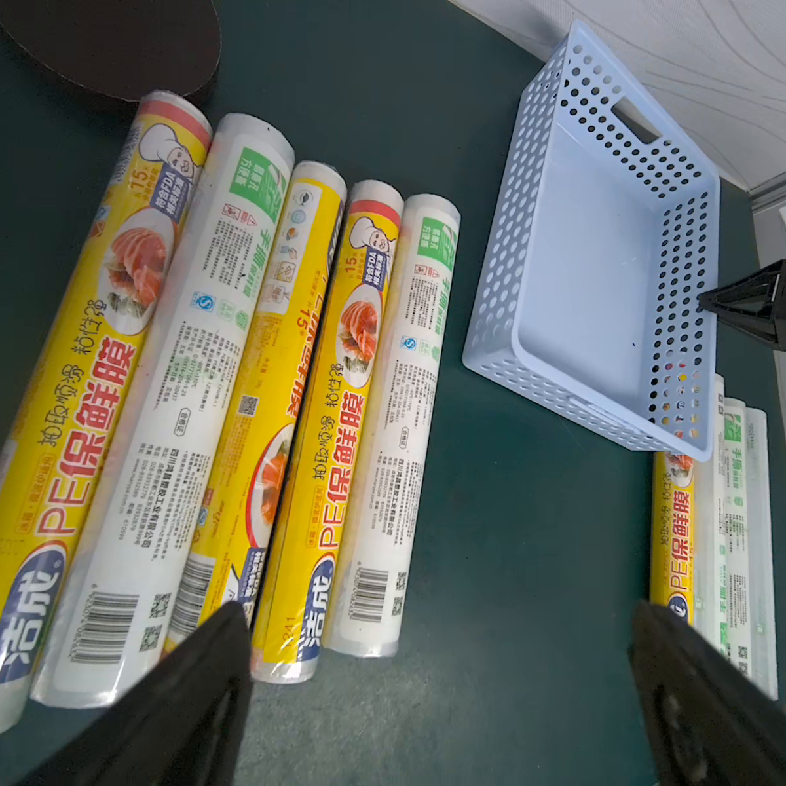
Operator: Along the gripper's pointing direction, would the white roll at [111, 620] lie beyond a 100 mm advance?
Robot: no
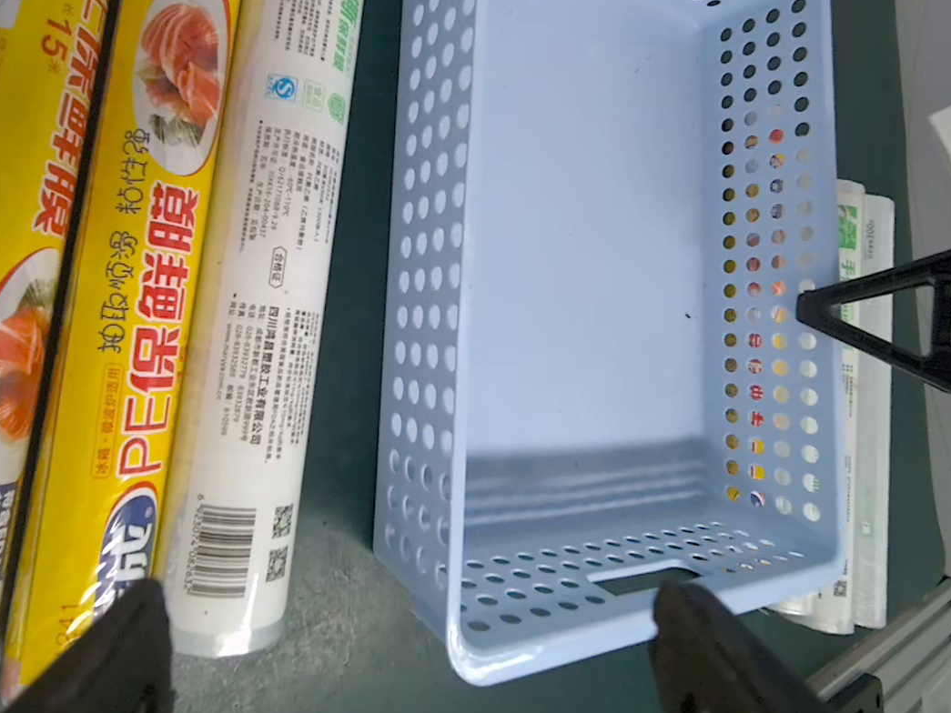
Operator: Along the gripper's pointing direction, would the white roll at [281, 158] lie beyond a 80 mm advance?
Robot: yes
